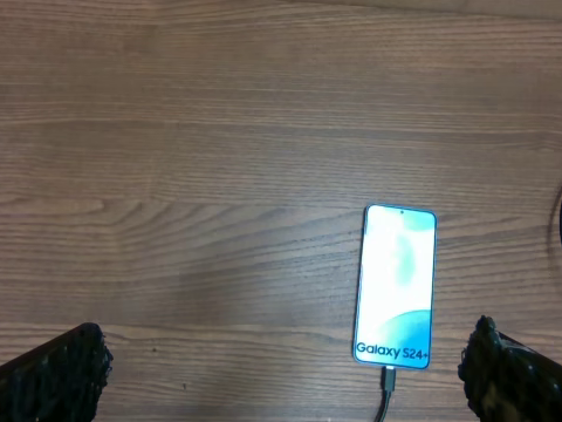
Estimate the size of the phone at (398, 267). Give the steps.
Actual span: about 15.8 cm
Opposite edges: (390, 365), (404, 208)
Span in the image = sqrt((404 - 390)^2 + (365 - 208)^2) = 158 px
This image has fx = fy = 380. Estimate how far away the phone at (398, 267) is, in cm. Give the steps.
Distance = focal length * actual span / span in the image = 380 * 15.8 / 158 = 38.0 cm
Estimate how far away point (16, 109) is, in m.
0.41
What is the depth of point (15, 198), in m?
0.39
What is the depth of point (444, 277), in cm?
39.6
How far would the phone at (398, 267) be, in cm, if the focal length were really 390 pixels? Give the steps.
Distance = focal length * actual span / span in the image = 390 * 15.8 / 158 = 39.0 cm
